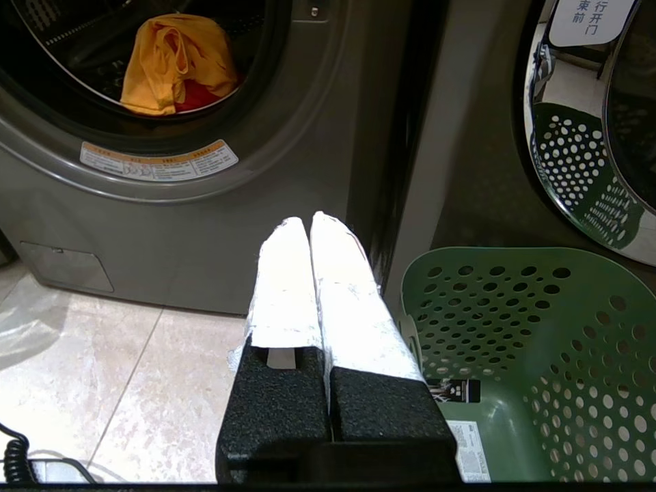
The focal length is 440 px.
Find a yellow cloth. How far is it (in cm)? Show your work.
Location: (180, 48)
Endpoints: (125, 74), (229, 49)
Apparent span = √((229 − 125)² + (74 − 49)²) = 107 px
True span ≈ 16.5 cm
Depth = focal length × true span / apparent span = 440 × 16.5 / 107 = 67.9 cm
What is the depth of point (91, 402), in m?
0.757
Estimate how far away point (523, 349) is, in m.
0.656
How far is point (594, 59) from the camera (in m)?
0.371
